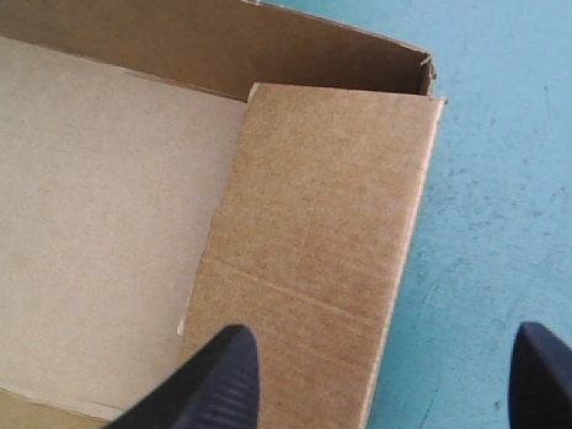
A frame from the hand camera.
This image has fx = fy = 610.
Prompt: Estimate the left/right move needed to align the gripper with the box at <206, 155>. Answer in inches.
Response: left 3.6

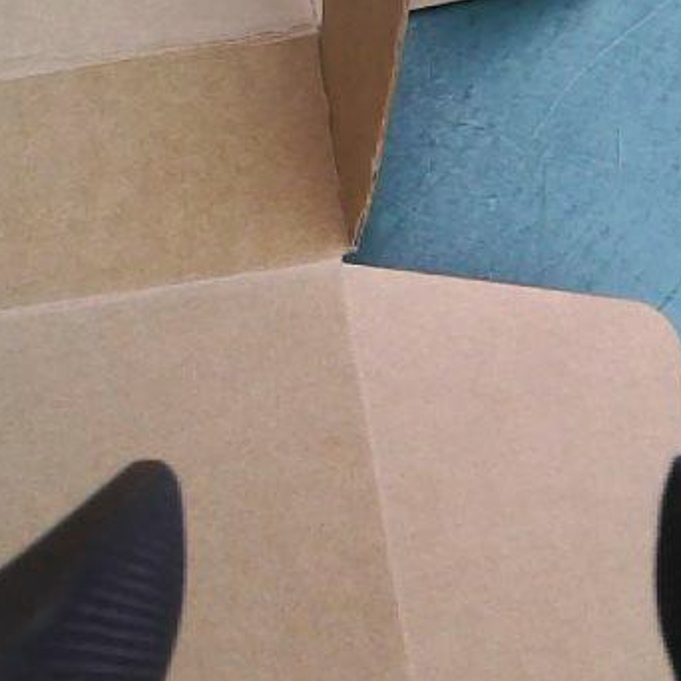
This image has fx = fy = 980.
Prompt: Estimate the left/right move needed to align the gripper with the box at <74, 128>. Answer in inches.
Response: left 4.4

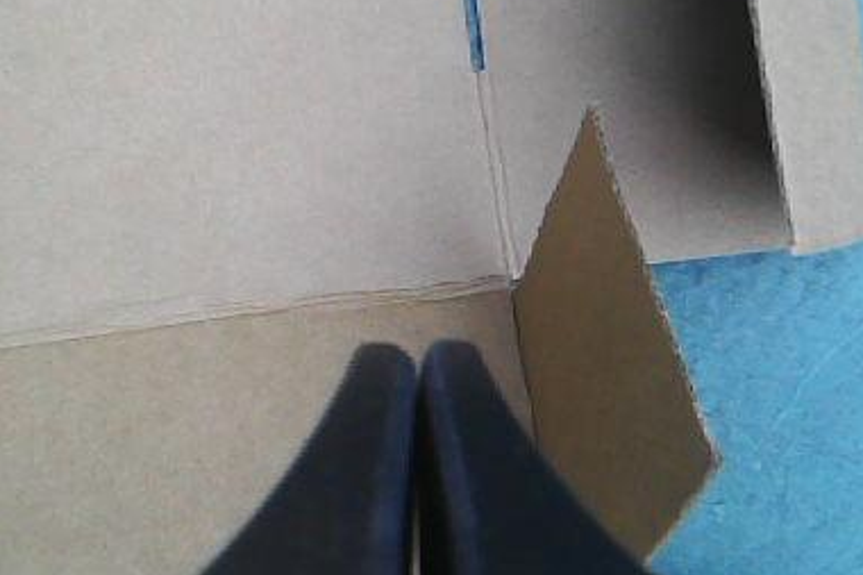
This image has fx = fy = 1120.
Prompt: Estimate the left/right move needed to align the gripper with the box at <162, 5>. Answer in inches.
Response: left 2.8

